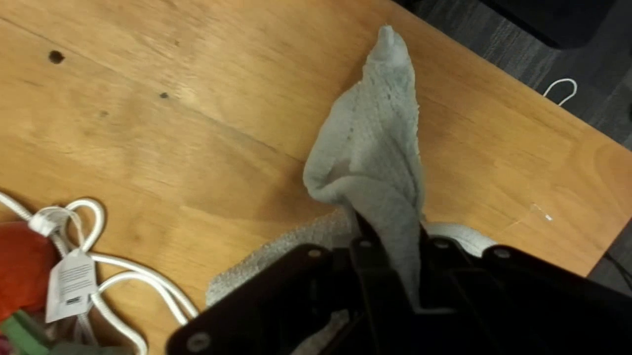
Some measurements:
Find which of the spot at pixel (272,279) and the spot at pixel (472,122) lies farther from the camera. spot at pixel (472,122)
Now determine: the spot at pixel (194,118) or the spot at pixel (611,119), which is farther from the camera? spot at pixel (611,119)
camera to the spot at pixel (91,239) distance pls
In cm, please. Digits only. 29.6
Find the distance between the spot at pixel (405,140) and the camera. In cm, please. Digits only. 16.8
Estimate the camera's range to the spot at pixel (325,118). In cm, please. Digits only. 29.9
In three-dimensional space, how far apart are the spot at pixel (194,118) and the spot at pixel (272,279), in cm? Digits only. 21.5
